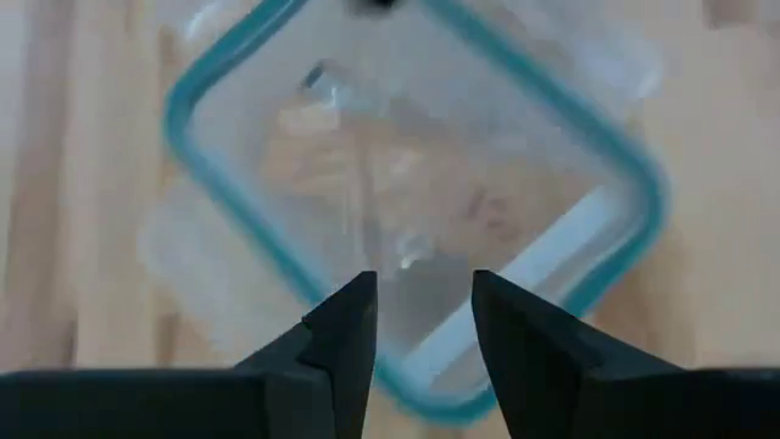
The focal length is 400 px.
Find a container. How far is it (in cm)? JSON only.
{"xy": [524, 195], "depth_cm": 20.2}
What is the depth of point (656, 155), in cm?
19.8
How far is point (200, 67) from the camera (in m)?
0.23
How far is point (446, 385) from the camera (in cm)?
18.8
